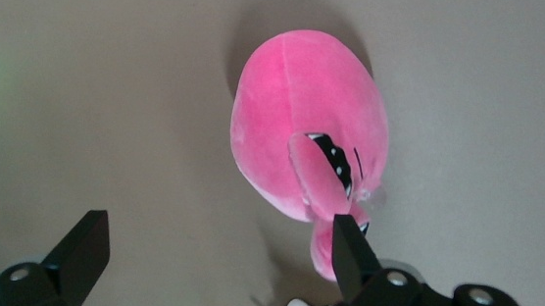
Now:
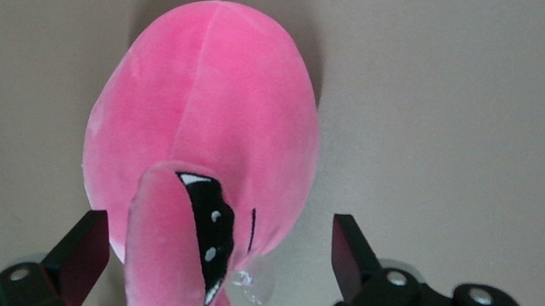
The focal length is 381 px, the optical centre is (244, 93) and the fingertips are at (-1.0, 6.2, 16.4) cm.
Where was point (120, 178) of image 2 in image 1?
[270, 158]
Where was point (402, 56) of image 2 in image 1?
[415, 17]
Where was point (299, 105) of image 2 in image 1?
[357, 77]
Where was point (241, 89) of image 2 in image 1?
[318, 81]
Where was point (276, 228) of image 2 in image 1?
[374, 158]
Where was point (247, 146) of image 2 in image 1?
[335, 112]
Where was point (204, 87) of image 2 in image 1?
[296, 88]
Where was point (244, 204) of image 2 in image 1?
[347, 146]
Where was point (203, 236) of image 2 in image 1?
[332, 161]
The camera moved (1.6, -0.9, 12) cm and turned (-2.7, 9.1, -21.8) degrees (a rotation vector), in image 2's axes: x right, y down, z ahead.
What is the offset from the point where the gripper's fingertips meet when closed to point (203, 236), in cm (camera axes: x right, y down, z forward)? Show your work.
In image 1: (332, 161)
Lens distortion: small
Corrected for the turn = (332, 161) rotated by (2.7, -9.1, 21.8) degrees = (244, 158)
Parallax in y = 158 − 236 = -78 px
Pixels from centre = 158 − 93 = 65 px
Depth = (focal length × move down − pixels from centre × move ahead) ÷ parallax = (381 × (-0.9) − 65 × 12) ÷ (-78) = (-342.9 − 780) ÷ (-78) = -1122.9 ÷ (-78) = 14.4 cm
Right of the camera = (x − centre x) × depth ÷ focal length = (203 − 244) × 14.4 ÷ 381 = -1.5 cm
Down from the camera = (y − centre y) × depth ÷ focal length = (236 − 93) × 14.4 ÷ 381 = 5.4 cm
Offset = (right, down, depth) − fingertips = (-1.5, 5.4, 14.4) − (-1.0, 6.2, 16.4) = (-0.5, -0.8, -2.0) cm
Between the fingers? yes
